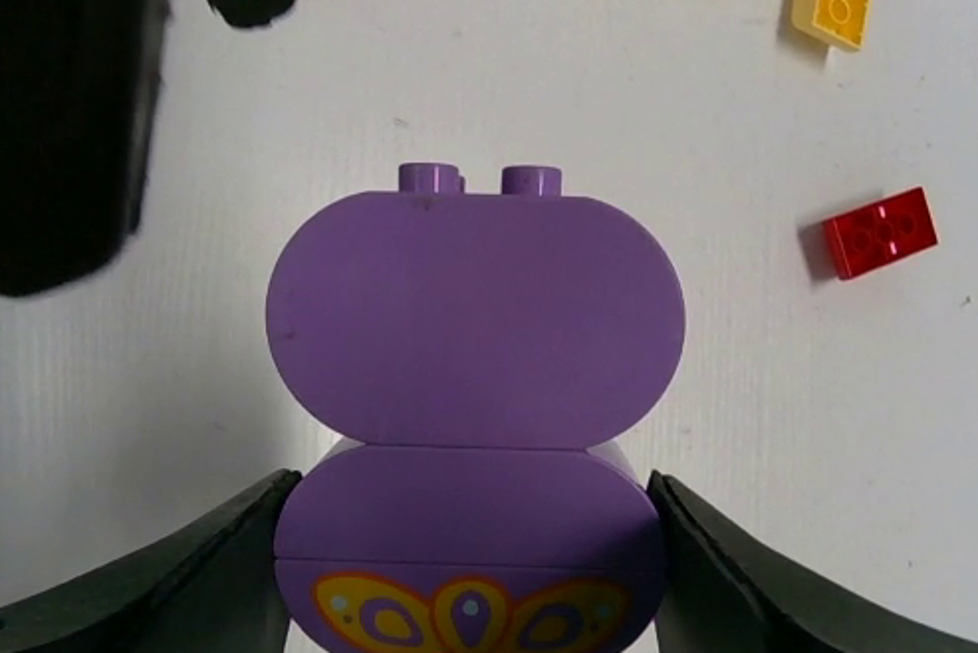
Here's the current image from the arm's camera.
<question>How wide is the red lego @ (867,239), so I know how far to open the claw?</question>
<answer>1.2 in</answer>
